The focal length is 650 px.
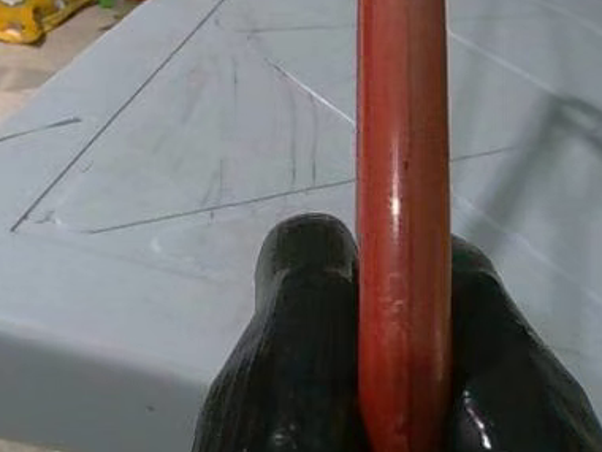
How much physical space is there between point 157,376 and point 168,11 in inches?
7.53

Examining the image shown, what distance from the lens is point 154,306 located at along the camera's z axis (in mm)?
144

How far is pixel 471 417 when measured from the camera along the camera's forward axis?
60 millimetres

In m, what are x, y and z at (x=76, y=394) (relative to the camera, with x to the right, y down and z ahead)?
(-0.048, 0.036, 0.145)

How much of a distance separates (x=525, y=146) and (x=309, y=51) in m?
0.10

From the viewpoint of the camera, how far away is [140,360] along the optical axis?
13.4 cm

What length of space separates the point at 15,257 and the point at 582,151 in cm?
20.0

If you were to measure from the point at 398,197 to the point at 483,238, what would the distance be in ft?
0.42

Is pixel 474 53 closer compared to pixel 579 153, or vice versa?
pixel 579 153

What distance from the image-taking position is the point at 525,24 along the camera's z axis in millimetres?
361

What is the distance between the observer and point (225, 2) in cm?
30.1

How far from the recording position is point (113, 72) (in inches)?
8.95

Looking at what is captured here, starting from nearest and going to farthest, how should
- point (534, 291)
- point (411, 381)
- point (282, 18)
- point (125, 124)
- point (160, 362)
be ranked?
point (411, 381), point (160, 362), point (534, 291), point (125, 124), point (282, 18)

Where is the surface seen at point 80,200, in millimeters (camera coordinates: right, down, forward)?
(-56, -6, 168)

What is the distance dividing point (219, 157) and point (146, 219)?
37 mm

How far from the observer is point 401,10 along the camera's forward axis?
0.07m

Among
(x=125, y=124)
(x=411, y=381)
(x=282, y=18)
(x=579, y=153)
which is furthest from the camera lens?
(x=282, y=18)

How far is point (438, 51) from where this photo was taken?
74mm

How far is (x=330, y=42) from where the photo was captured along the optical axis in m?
0.29

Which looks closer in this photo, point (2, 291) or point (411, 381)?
point (411, 381)

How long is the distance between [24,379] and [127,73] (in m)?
0.12

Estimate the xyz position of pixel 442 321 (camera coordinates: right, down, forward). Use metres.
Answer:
(0.014, 0.009, 0.063)

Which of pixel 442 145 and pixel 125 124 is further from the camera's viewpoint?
pixel 125 124
